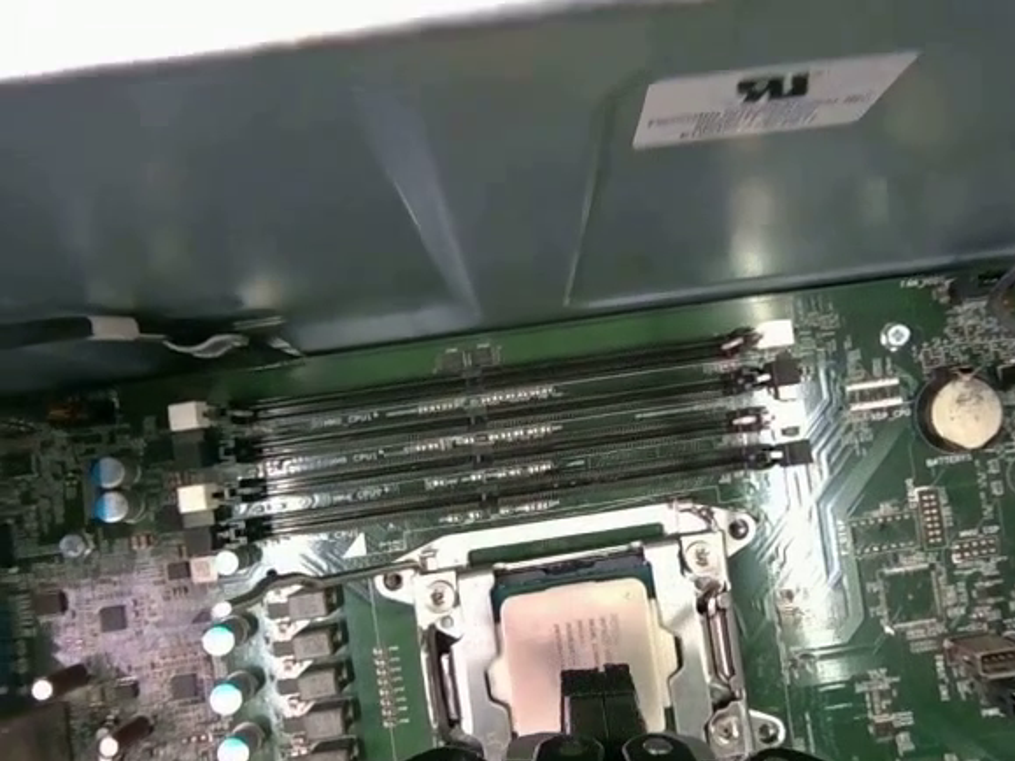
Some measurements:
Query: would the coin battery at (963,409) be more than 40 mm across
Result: no
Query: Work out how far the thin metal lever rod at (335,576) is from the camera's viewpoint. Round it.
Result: The thin metal lever rod at (335,576) sits about 0.18 m away.
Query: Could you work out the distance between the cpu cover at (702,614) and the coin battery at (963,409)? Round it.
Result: Roughly 0.09 m in a straight line.
